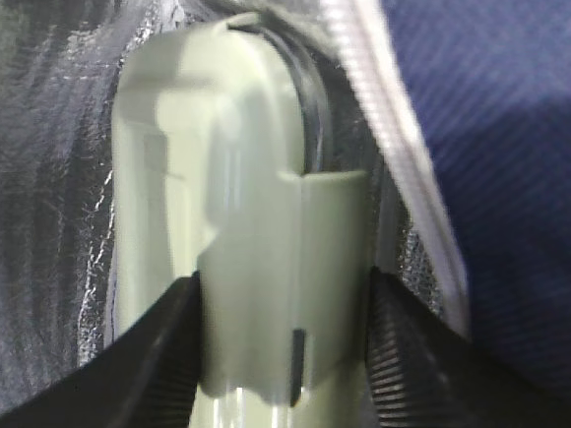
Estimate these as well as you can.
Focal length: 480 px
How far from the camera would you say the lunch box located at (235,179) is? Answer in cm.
Around 10.0 cm
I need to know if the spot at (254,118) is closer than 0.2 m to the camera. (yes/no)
Yes
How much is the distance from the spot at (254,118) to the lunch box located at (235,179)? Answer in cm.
Around 1.3 cm
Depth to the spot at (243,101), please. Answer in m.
Around 0.097 m
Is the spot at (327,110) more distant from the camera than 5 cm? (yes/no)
Yes
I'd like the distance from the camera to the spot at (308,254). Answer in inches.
Around 3.9 in
